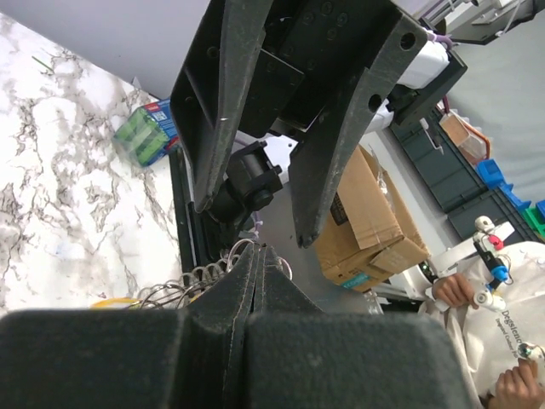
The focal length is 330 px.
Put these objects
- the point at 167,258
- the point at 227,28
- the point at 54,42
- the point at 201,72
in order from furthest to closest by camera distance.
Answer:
the point at 54,42
the point at 167,258
the point at 201,72
the point at 227,28

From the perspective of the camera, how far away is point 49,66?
48.5 centimetres

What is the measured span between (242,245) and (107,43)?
431 mm

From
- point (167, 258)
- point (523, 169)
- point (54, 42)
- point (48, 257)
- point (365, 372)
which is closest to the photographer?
point (365, 372)

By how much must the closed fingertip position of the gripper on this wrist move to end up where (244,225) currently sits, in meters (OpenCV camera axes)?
(-0.050, 0.013, 0.475)

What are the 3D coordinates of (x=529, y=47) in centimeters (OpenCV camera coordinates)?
(125.1, -79.2, 162.4)

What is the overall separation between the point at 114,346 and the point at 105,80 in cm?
64.0

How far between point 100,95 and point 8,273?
0.337 metres

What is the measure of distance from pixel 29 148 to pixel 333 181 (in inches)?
15.40

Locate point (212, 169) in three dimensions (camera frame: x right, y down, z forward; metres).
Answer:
(-0.026, -0.016, 0.138)

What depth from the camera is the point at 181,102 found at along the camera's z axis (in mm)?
179

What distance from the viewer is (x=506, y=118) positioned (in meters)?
1.681

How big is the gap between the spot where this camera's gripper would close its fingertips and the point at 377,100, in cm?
10.1

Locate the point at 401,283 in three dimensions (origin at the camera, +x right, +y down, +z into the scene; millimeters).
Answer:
(392, 231, 1028)

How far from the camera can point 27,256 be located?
323mm

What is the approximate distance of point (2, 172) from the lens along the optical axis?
1.146 feet

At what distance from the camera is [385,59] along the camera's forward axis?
0.549 feet

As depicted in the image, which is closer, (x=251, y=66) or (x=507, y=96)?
(x=251, y=66)

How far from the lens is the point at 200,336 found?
0.139 feet

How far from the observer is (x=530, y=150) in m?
1.612

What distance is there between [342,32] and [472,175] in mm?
1791

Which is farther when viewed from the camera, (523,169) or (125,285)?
(523,169)

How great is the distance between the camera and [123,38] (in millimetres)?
588

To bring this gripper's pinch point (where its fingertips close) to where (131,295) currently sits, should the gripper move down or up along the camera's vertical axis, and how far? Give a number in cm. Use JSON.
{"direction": "down", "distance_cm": 8.2}

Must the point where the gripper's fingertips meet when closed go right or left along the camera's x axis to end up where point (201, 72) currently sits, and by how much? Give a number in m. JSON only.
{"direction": "left", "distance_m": 0.031}

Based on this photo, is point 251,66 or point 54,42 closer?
point 251,66

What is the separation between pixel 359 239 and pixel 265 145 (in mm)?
282
